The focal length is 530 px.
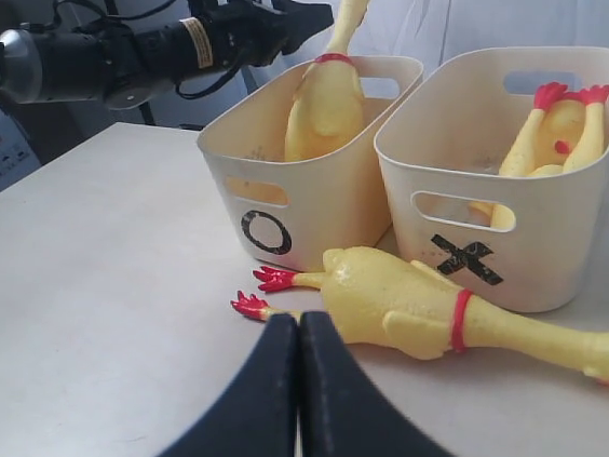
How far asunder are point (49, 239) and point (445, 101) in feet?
1.792

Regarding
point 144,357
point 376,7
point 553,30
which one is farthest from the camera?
point 376,7

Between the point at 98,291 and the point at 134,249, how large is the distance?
2.92 inches

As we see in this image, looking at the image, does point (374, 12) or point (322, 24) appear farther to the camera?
point (374, 12)

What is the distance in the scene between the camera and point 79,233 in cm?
72.2

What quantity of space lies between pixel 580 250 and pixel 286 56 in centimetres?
67.3

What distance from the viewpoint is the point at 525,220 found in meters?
0.380

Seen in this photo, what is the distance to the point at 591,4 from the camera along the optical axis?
1.954 feet

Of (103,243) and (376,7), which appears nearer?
(103,243)

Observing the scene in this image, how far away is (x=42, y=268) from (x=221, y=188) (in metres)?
0.309

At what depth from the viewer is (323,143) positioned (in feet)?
1.765

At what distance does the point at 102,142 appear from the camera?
3.224 ft

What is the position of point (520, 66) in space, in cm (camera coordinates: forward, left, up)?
(54.6, -22.1, 16.6)

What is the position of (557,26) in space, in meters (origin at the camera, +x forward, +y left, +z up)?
(0.628, -0.298, 0.238)

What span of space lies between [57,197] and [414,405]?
0.658 metres

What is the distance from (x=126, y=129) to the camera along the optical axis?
3.299ft

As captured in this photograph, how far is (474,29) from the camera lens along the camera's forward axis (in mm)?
685

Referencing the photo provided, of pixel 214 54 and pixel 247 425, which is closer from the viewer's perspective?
pixel 247 425

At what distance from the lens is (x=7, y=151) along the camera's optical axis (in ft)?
5.198

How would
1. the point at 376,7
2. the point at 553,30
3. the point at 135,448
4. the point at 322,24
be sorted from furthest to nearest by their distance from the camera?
the point at 376,7, the point at 553,30, the point at 322,24, the point at 135,448

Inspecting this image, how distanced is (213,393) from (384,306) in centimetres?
16.5

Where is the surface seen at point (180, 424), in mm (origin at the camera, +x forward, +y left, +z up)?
(437, 100, -157)

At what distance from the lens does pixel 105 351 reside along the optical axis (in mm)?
525
